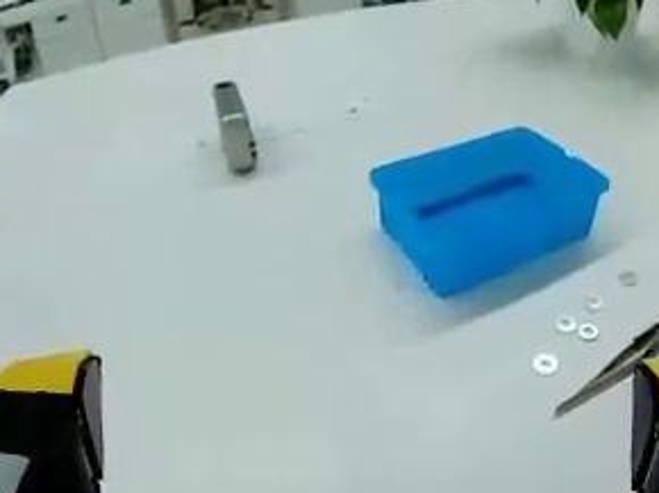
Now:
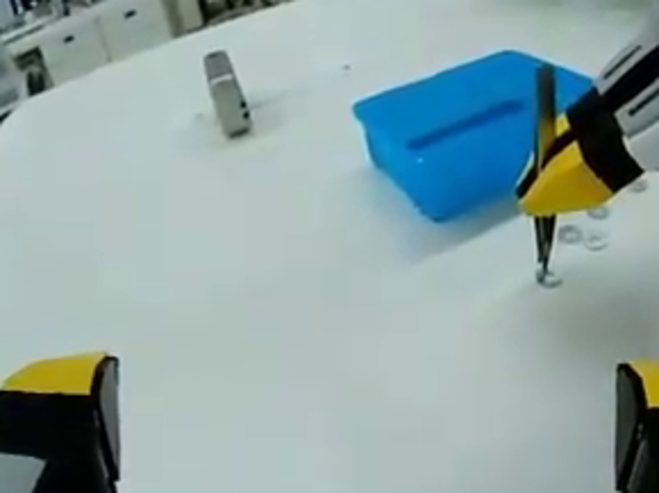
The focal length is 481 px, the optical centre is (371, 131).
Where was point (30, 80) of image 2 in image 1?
[18, 55]
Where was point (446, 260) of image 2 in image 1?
[451, 338]
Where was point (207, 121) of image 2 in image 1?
[211, 151]
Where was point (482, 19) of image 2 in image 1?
[489, 72]
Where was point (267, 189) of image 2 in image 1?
[275, 240]
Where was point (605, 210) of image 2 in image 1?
[598, 300]
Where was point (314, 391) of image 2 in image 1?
[329, 456]
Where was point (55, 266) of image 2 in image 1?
[54, 292]
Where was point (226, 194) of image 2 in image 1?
[232, 238]
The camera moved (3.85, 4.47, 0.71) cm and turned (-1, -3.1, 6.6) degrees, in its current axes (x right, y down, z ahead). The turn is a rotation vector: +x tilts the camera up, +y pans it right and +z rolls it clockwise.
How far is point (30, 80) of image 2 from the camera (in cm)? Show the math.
Match in image 1: (18, 55)
Lens distortion: too large to triangulate
Depth by eye ≈ 238.7 cm
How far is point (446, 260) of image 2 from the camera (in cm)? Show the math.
Match in image 1: (451, 338)
Lens distortion: too large to triangulate
Depth by eye ≈ 28.9 cm
